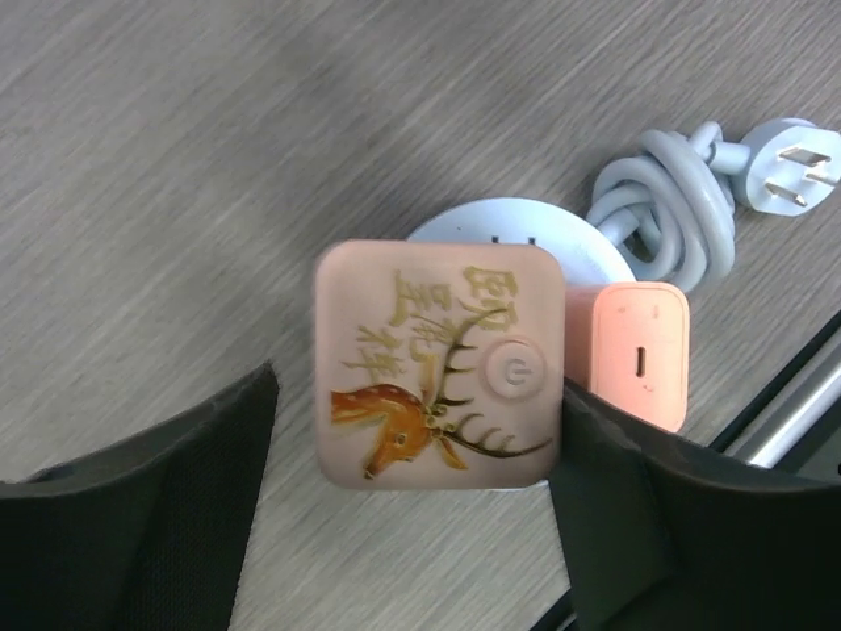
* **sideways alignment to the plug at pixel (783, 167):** Right by 141 mm
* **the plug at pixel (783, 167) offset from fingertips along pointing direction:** 85 mm
